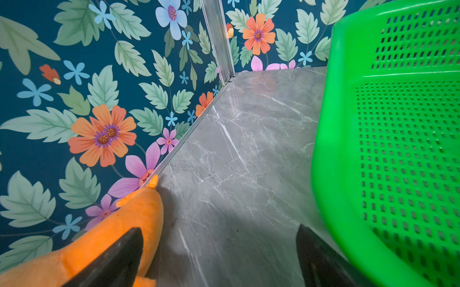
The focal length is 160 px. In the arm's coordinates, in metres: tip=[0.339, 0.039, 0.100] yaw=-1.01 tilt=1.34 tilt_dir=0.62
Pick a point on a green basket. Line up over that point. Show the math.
Green basket: at (330, 149)
Where the gripper would land: (245, 274)
Offset right in the image: about 0.076 m
Offset up in the image: about 0.037 m
Image right, in the arm's axes = (cos(yaw), sin(yaw)) = (cos(-1.01), sin(-1.01)) = (0.532, -0.847)
Image up, in the arm's axes = (-sin(yaw), cos(yaw)) = (0.847, 0.532)
Move = offset right * image right + offset up * image up = 0.076 * (0.532, -0.847) + 0.037 * (0.847, 0.532) = (0.072, -0.045) m
Target = tip + move = (0.339, 0.039) + (0.072, -0.045) = (0.411, -0.006) m
Length of the move = sqrt(0.072^2 + (-0.045)^2) = 0.085 m
Lined up already (within 0.02 m)? 0.085 >= 0.02, so no
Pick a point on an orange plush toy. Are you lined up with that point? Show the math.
Orange plush toy: at (119, 228)
Where the gripper would land: (245, 274)
Offset right in the image: about -0.109 m
Offset up in the image: about 0.027 m
Image right, in the arm's axes = (cos(yaw), sin(yaw)) = (cos(-1.01), sin(-1.01)) = (0.532, -0.847)
Image up, in the arm's axes = (-sin(yaw), cos(yaw)) = (0.847, 0.532)
Move = offset right * image right + offset up * image up = -0.109 * (0.532, -0.847) + 0.027 * (0.847, 0.532) = (-0.035, 0.107) m
Target = tip + move = (0.339, 0.039) + (-0.035, 0.107) = (0.304, 0.146) m
Length of the move = sqrt((-0.035)^2 + 0.107^2) = 0.113 m
Lined up (within 0.02 m)? 0.113 >= 0.02, so no
